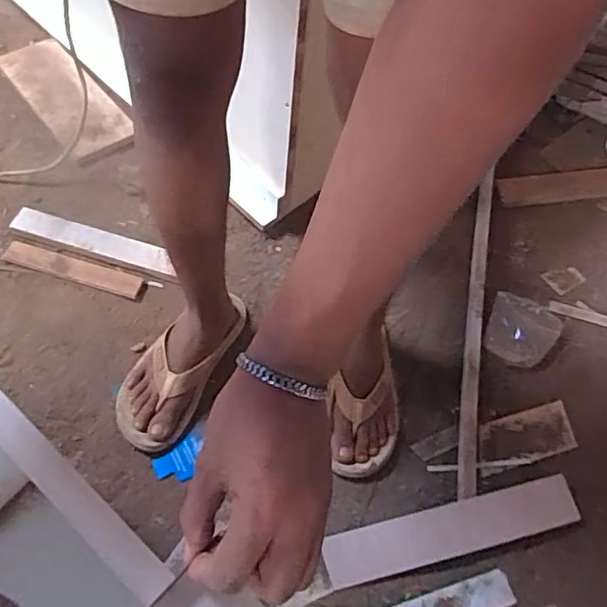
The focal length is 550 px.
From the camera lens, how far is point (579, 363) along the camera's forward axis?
3.292ft

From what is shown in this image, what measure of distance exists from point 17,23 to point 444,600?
5.124 feet

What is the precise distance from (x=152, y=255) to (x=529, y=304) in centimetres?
67.6

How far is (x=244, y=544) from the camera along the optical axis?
29.1 cm

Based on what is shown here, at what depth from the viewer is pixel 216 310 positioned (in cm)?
80.2

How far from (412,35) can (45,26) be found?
1381 mm

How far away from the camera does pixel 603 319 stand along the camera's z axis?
1.057 metres

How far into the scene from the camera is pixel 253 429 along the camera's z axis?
0.308m

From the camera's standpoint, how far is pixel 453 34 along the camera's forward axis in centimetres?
22.5

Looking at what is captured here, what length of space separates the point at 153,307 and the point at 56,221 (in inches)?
10.54

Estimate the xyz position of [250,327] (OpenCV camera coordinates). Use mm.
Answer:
(-91, 40, 926)

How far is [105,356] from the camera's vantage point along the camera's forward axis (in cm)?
86.9

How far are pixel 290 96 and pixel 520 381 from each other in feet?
1.943

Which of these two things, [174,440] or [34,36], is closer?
[174,440]

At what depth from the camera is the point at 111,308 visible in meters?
0.911

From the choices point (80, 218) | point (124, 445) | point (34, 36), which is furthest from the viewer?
point (34, 36)

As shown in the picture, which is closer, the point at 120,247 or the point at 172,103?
the point at 172,103

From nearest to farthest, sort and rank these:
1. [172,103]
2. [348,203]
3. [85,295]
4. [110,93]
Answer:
[348,203]
[172,103]
[85,295]
[110,93]

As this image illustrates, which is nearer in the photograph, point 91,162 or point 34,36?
point 91,162

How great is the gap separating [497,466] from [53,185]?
94.3 centimetres

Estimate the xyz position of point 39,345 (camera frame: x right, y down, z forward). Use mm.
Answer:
(-430, 67, 870)

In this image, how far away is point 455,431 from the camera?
0.888 m

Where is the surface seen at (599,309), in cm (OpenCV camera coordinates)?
(56.3, 0.8, 108.7)
